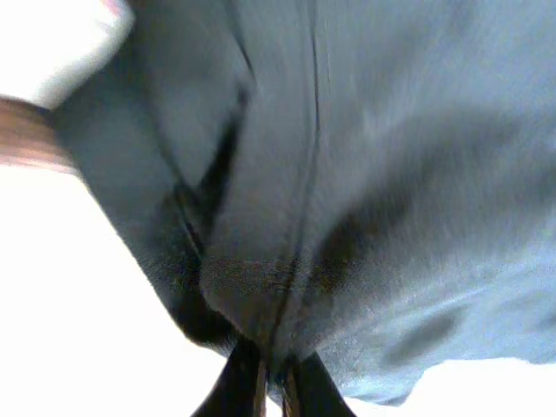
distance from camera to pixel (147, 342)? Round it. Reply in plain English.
Pixel (147, 342) sits 5 in from the camera.
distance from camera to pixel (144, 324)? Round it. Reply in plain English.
Pixel (144, 324) sits 5 in from the camera.
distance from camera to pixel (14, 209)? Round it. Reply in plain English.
Pixel (14, 209) sits 4 in from the camera.
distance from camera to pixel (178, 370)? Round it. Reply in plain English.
Pixel (178, 370) sits 6 in from the camera.
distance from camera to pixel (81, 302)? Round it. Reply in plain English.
Pixel (81, 302) sits 4 in from the camera.
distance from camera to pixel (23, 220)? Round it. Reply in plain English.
Pixel (23, 220) sits 4 in from the camera.
